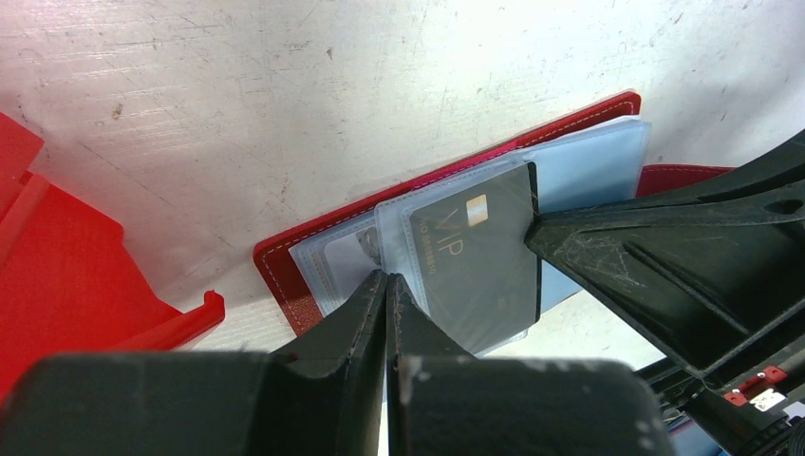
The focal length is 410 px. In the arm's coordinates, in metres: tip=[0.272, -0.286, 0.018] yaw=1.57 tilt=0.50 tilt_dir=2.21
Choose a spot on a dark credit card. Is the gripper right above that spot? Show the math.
Dark credit card: pixel (478, 265)
Spot straight below the gripper: (374, 260)
Offset right in the image ≈ 0.040 m
Offset up in the image ≈ -0.006 m
Image right, in the arm's axes = (cos(yaw), sin(yaw)) = (cos(1.57), sin(1.57)) = (0.001, 1.000)
Image up, in the arm's axes = (-sin(yaw), cos(yaw)) = (-1.000, 0.001)
Move = offset right * image right + offset up * image up = 0.040 * (0.001, 1.000) + (-0.006) * (-1.000, 0.001) = (0.006, 0.040) m
New position = tip + move = (0.272, -0.286) + (0.006, 0.040) = (0.278, -0.246) m
Distance to move = sqrt(0.006^2 + 0.040^2) = 0.040 m
Lined up (within 0.02 m)? 0.040 >= 0.02, so no
